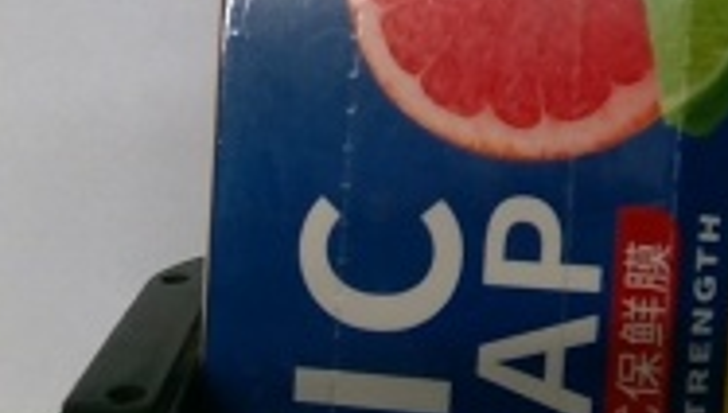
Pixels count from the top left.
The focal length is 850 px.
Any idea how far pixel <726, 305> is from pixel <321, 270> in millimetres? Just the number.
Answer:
32
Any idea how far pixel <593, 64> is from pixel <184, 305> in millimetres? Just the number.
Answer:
44
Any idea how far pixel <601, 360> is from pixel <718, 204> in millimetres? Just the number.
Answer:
15
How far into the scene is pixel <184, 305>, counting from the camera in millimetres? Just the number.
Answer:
82
